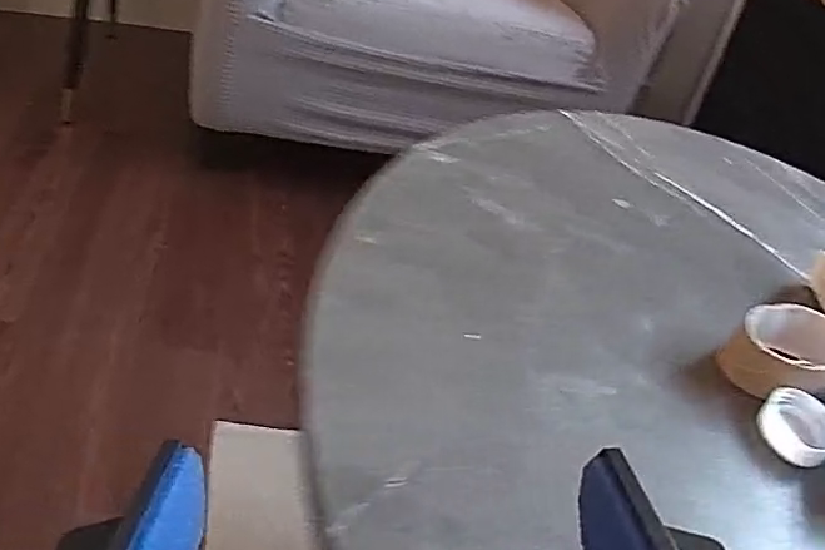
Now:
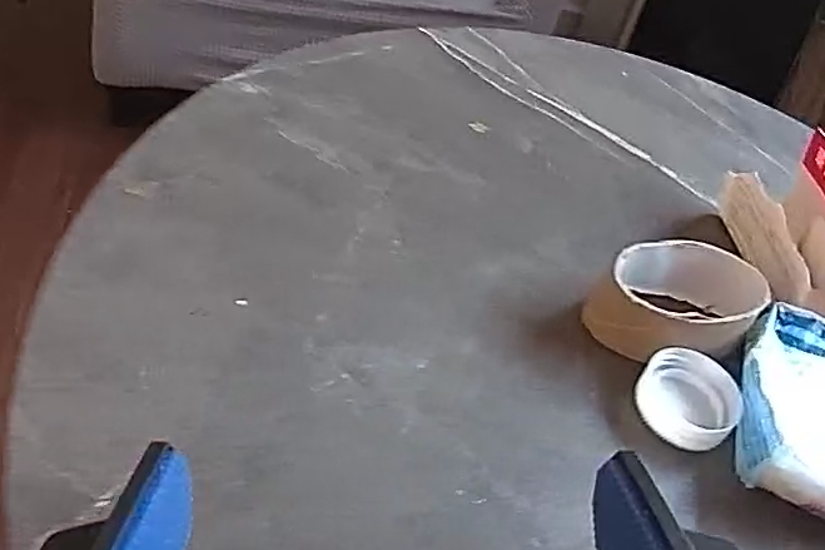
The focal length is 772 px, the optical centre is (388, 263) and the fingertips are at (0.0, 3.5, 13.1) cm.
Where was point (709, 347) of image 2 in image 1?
[813, 389]
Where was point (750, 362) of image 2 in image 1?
out of view
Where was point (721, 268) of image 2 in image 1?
[822, 328]
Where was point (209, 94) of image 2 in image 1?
[406, 159]
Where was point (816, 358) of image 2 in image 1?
out of view
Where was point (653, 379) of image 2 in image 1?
[772, 411]
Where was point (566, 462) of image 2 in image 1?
[717, 476]
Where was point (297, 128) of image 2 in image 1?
[482, 194]
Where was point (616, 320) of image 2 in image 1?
[745, 363]
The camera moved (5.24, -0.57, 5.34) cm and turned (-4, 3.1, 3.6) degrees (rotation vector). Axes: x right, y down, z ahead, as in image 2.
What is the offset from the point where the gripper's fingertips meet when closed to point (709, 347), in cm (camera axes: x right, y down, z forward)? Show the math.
In image 1: (813, 389)
Lens distortion: too large to triangulate
Depth: about 21.3 cm
Right of the camera: about 9.5 cm
Down from the camera: about 2.5 cm
Offset = (right, down, depth) - fingertips = (9.5, 2.5, 21.3) - (0.0, 3.5, 13.1) = (9.5, -1.0, 8.2) cm
Would closing now pinch that exact spot? no
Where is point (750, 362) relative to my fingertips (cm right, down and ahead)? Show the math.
In image 1: out of view, so can't triangulate
Depth: about 20.6 cm
Right of the camera: about 10.6 cm
Down from the camera: about 2.9 cm
Offset = (right, down, depth) - fingertips = (10.6, 2.9, 20.6) - (0.0, 3.5, 13.1) = (10.6, -0.6, 7.5) cm
Would closing now pinch that exact spot? no
